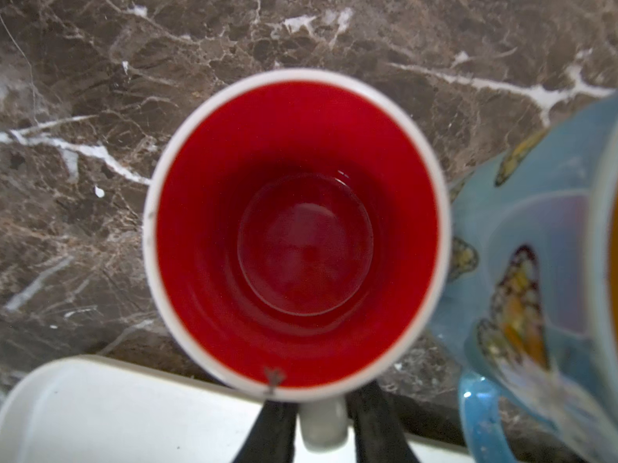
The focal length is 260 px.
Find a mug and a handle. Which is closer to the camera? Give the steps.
Mug: pixel (538, 271), depth: about 4.9 cm
Handle: pixel (486, 442), depth: about 11.6 cm
Depths: 4.9 < 11.6
Closer to the camera: mug
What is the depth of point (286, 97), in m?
0.075
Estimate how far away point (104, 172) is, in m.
0.151
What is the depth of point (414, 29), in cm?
16.6
